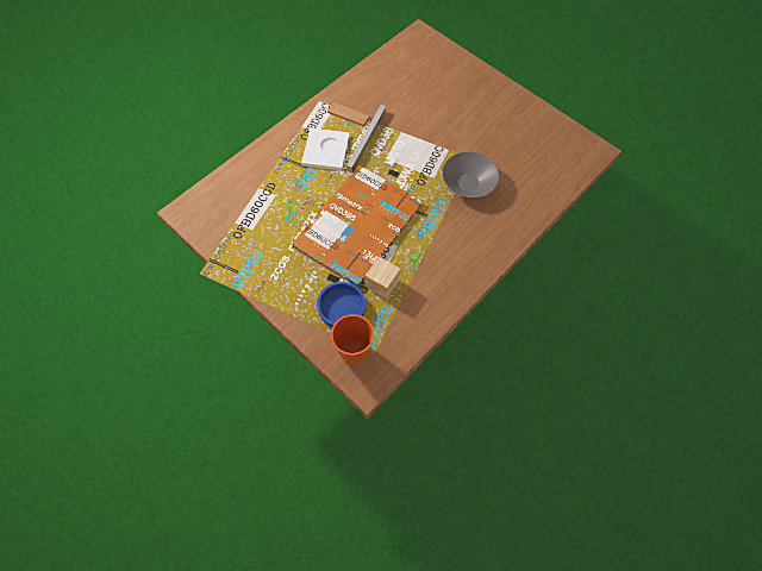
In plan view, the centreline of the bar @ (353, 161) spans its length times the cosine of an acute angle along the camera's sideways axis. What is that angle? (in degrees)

67

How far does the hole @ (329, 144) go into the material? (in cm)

0.6

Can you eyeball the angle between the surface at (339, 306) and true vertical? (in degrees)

90

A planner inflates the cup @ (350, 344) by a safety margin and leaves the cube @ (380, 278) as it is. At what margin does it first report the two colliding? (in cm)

8.7

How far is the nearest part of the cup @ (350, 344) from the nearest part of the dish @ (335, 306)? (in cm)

1.6

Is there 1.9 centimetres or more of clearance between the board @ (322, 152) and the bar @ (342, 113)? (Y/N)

Y

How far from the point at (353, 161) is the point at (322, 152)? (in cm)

7.3

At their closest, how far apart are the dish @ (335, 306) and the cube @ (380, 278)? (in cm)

1.7

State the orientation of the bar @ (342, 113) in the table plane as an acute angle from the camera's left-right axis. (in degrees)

25

